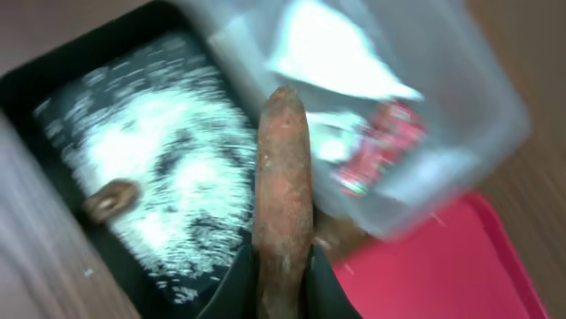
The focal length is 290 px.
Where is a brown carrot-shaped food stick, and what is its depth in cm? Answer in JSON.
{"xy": [283, 195], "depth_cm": 9.0}
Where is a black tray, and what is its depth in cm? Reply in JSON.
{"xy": [35, 97], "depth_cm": 27.2}
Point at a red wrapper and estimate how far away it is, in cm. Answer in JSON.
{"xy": [376, 145], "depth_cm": 32.3}
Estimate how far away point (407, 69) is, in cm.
33.9
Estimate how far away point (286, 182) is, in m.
0.091
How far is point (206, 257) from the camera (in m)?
0.294
